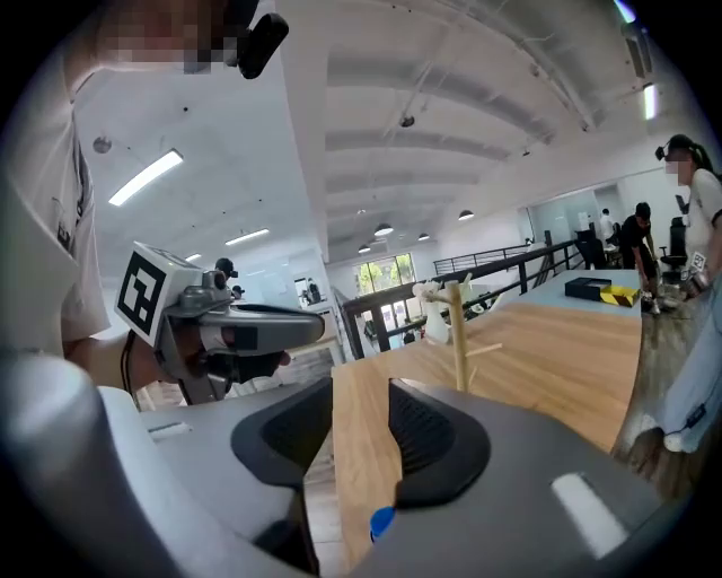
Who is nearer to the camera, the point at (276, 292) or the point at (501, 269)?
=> That would be the point at (501, 269).
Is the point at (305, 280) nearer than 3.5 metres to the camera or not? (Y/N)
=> N
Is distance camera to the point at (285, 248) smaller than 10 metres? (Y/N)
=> Y
